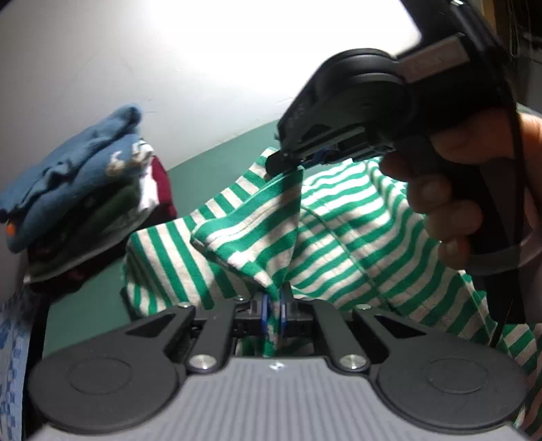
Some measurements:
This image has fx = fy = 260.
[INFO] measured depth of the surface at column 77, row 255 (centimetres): 27
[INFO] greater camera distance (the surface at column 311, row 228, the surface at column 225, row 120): surface at column 225, row 120
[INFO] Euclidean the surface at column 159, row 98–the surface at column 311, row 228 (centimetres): 39
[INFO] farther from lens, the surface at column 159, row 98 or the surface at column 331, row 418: surface at column 159, row 98
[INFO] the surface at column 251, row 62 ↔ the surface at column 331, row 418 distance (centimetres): 55
